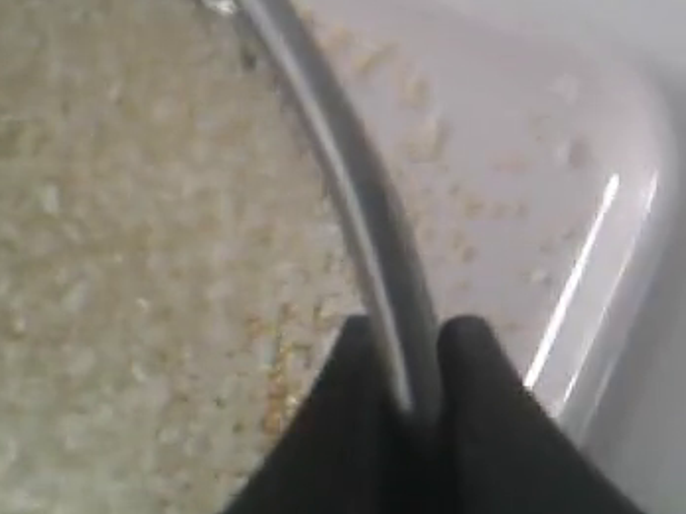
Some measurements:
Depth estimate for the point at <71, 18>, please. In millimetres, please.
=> 145 millimetres
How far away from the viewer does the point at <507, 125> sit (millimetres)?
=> 213 millimetres
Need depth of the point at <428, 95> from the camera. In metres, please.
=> 0.219 metres
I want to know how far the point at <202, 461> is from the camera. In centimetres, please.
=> 13.5 centimetres
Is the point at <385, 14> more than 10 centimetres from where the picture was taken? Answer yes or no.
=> yes
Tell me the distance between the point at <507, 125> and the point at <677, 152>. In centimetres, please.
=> 3.7 centimetres
